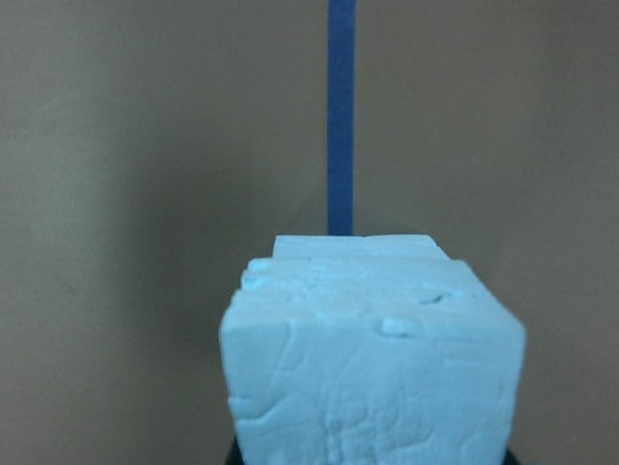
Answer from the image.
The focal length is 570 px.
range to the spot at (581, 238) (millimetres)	229
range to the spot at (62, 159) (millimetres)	221
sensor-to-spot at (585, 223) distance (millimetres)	227
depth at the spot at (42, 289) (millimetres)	233
